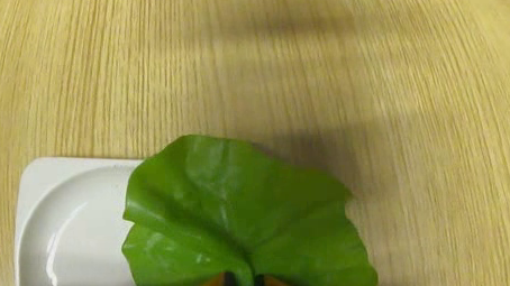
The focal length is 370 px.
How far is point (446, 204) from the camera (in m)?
0.154
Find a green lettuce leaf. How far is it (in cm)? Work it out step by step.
Pixel: (239, 213)
Edge pixels: (134, 223), (356, 228)
Apparent size = √((356 − 134)² + (228 − 223)²) = 222 px
True size ≈ 9.3 cm
Depth = focal length × true size / apparent size = 370 × 9.3 / 222 = 15.5 cm
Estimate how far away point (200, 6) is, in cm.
19.4
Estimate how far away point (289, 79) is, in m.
0.177
